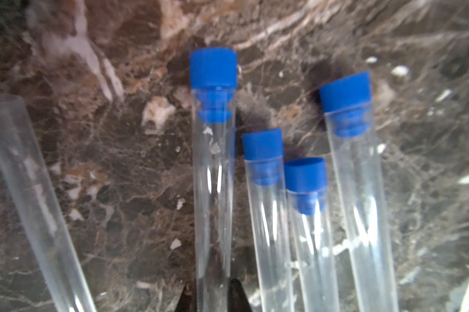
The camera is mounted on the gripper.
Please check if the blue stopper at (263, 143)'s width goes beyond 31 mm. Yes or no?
no
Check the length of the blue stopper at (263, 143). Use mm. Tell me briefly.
Probably 22 mm.
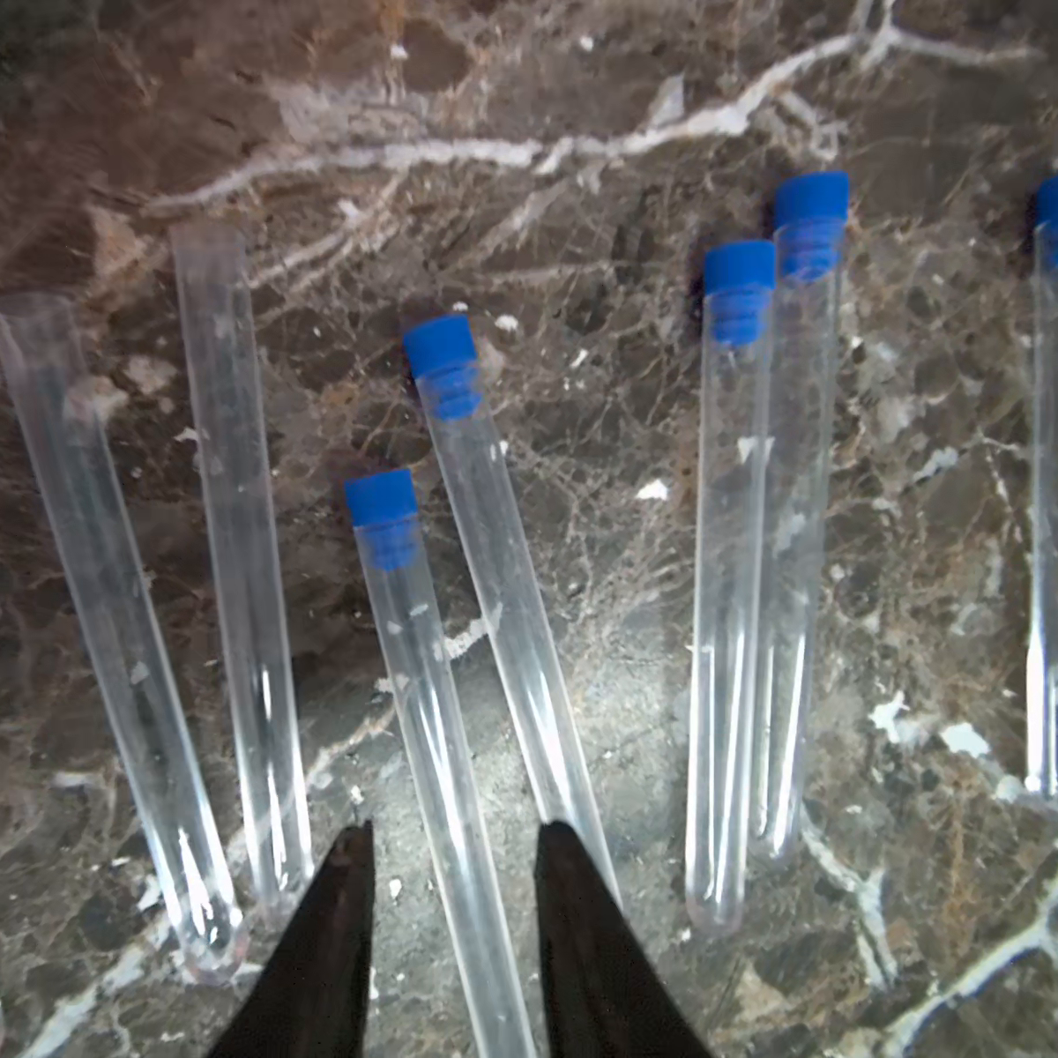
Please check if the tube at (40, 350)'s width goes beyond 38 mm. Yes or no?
no
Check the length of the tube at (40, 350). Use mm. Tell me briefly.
Probably 159 mm.
